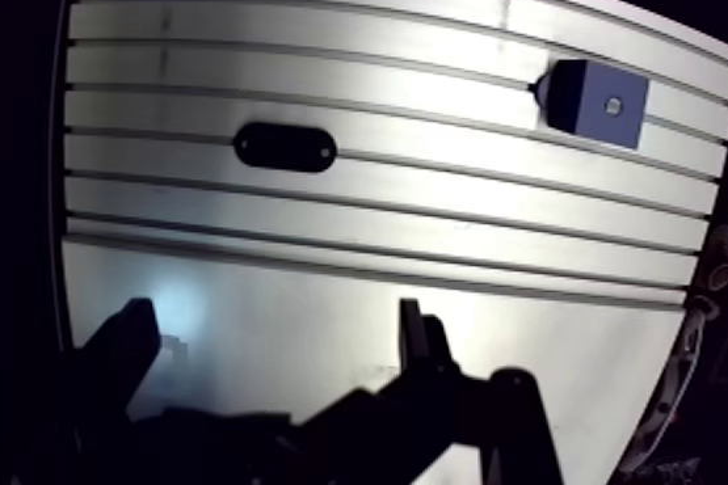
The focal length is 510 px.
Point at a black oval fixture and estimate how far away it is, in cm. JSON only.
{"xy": [294, 148], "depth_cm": 48.7}
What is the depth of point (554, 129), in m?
0.499
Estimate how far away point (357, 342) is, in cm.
56.8
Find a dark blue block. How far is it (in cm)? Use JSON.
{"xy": [592, 93], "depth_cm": 41.9}
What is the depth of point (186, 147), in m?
0.501
